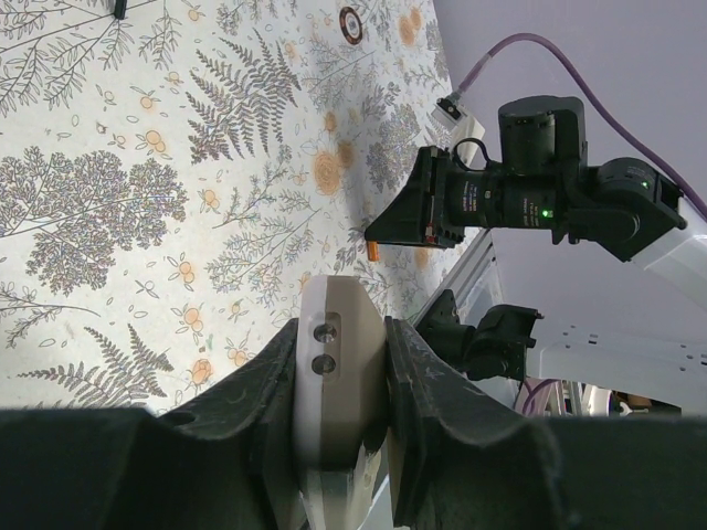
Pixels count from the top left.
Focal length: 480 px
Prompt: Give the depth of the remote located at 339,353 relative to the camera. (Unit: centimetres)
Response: I'd say 10.4 cm.

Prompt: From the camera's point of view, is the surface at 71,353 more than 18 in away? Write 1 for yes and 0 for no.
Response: 0

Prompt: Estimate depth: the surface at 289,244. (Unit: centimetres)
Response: About 45.0 cm from the camera.

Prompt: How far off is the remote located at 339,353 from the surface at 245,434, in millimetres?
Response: Somewhere around 42 mm.

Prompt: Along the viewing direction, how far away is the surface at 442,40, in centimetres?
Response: About 75.2 cm.

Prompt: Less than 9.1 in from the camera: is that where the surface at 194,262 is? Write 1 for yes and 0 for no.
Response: 0

